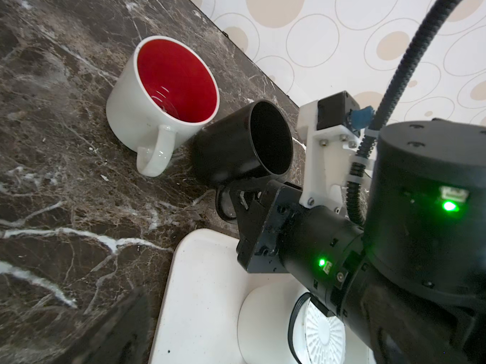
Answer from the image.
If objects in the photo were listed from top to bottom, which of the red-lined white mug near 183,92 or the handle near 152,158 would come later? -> The handle.
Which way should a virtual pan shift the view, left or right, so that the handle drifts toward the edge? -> Right.
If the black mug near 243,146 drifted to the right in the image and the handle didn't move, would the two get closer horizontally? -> No.
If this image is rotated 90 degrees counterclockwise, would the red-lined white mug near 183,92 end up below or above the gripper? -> Below.
